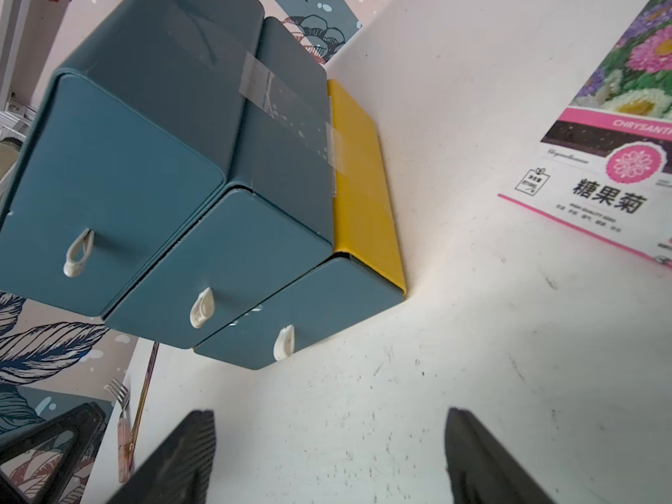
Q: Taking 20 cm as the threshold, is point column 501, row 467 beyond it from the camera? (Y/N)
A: N.
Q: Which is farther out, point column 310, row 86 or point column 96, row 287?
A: Point column 310, row 86.
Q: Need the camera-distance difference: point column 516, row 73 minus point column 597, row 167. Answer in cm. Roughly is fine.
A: Approximately 7 cm.
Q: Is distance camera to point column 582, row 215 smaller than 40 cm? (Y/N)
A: Y.
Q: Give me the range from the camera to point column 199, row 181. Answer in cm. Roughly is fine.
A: Approximately 16 cm.
